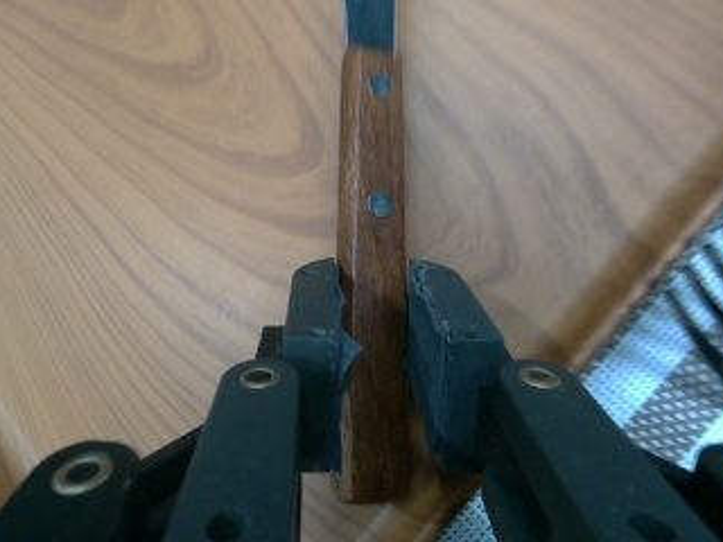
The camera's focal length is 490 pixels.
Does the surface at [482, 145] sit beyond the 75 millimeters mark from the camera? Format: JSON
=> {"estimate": true}
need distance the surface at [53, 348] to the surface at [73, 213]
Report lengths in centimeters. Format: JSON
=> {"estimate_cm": 4.1}
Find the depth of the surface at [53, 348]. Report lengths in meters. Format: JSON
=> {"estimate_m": 0.134}
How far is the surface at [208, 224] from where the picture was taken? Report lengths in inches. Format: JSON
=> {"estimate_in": 5.2}
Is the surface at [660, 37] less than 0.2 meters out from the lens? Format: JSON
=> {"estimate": true}
